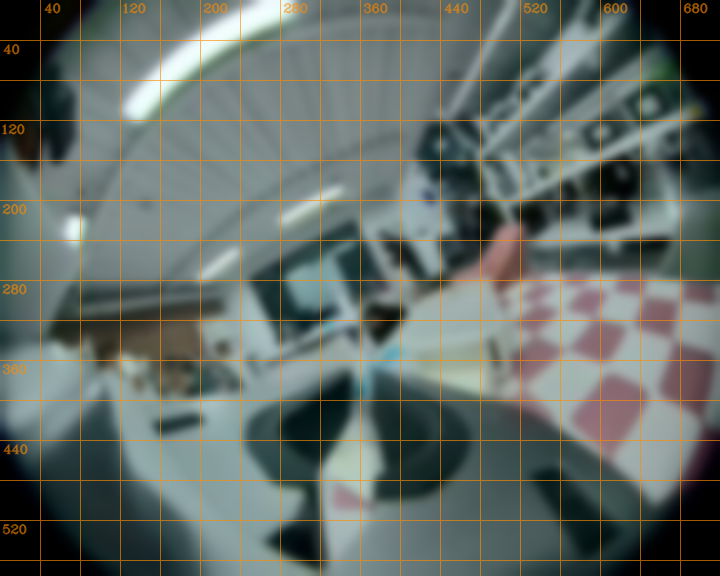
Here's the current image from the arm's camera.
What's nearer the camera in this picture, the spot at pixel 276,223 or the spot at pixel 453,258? spot at pixel 276,223
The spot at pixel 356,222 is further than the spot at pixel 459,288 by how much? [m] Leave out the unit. 4.12
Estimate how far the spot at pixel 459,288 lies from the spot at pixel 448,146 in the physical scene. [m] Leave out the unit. 6.89
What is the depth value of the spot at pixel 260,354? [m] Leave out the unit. 4.39
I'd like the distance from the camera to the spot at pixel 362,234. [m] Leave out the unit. 4.49
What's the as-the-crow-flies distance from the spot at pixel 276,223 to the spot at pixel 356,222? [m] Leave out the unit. 2.10
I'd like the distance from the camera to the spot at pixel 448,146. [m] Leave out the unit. 4.50
